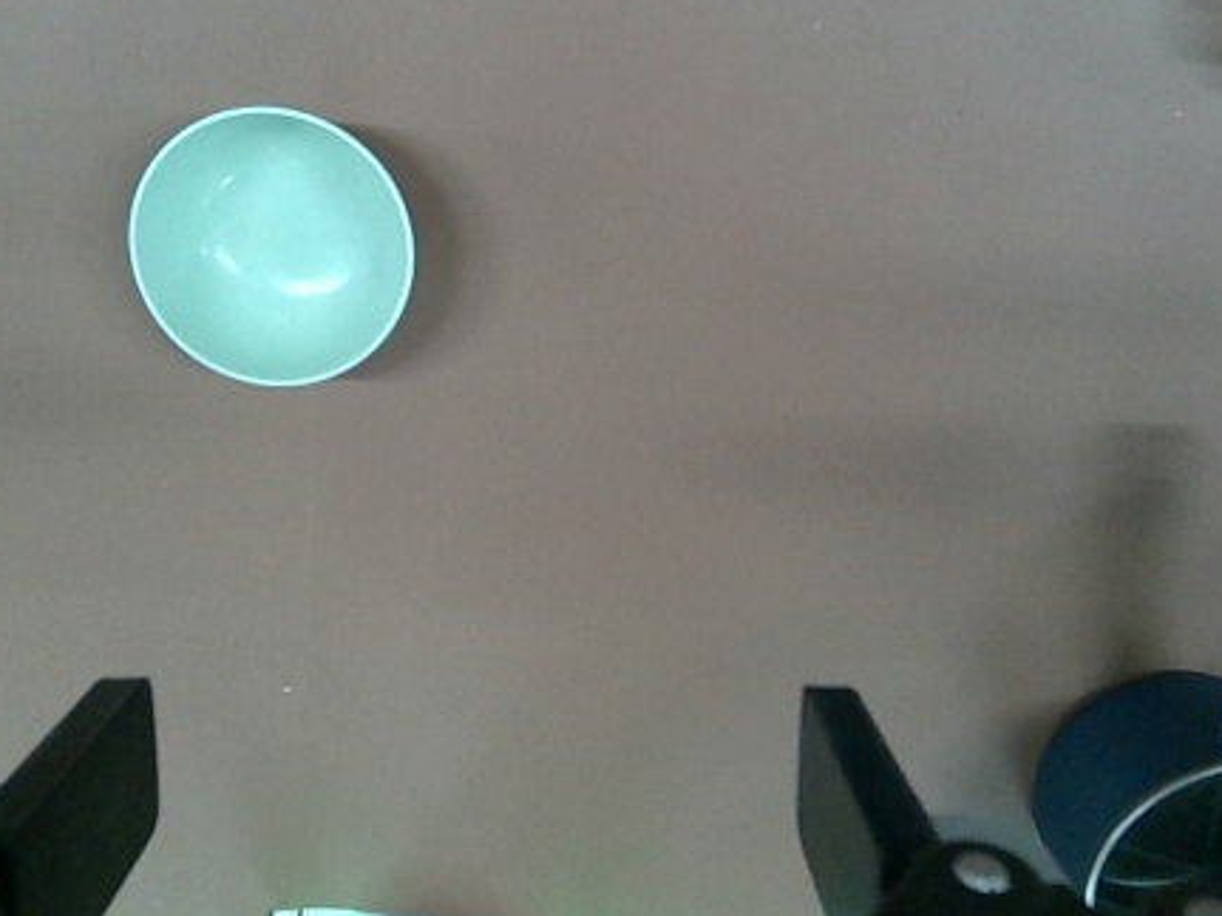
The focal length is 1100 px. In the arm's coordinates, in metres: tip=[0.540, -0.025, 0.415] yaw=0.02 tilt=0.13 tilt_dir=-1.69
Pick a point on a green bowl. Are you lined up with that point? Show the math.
Green bowl: at (267, 245)
Where the gripper would land: (545, 225)
Error right in the image ~ -0.144 m
Error up in the image ~ -0.006 m
Image right, in the arm's axes = (cos(yaw), sin(yaw)) = (cos(0.02), sin(0.02)) = (1.000, 0.020)
Image up, in the arm's axes = (-sin(yaw), cos(yaw)) = (-0.020, 1.000)
Move = error right * image right + error up * image up = -0.144 * (1.000, 0.020) + (-0.006) * (-0.020, 1.000) = (-0.144, -0.009) m
Goal = tip + move = (0.540, -0.025) + (-0.144, -0.009) = (0.396, -0.034) m
Distance to move = sqrt((-0.144)**2 + (-0.009)**2) = 0.144 m
Lined up (within 0.02 m)? 0.144 >= 0.02, so no
